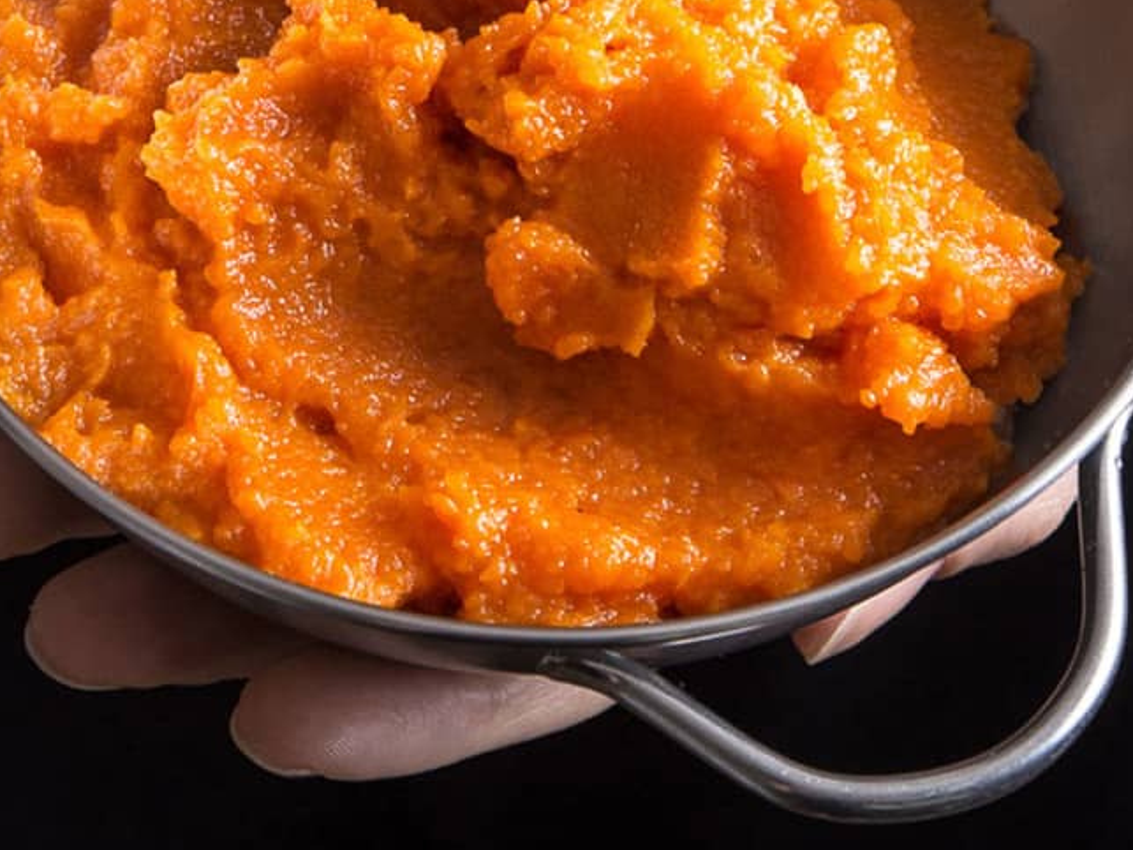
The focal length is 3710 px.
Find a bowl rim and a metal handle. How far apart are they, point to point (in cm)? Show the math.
Bowl rim: at (444, 628), depth ≈ 43.4 cm
Metal handle: at (922, 783), depth ≈ 43.2 cm
Gap in the image plane ≈ 5.9 cm
Depth gap = 43.4 - 43.2 = 0.2 cm
Distance = sqrt(gap in the image plane^2 + depth gap^2) = sqrt(5.9^2 + 0.2^2) = 5.9 cm
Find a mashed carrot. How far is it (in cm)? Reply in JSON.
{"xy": [501, 184], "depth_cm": 48.3}
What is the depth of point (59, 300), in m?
0.482
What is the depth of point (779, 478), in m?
0.475
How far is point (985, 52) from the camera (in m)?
0.522
